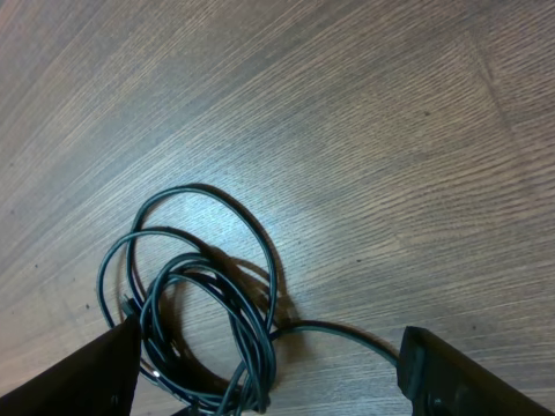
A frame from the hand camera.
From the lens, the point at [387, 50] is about 8.5 in away.
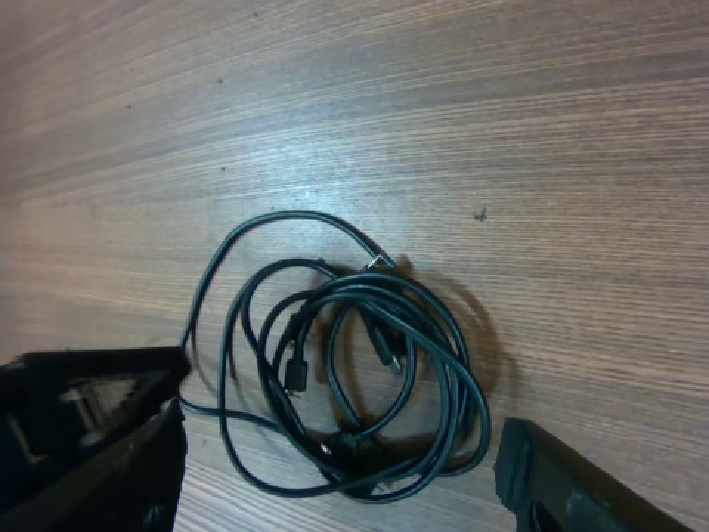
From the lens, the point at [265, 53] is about 14.2 in away.
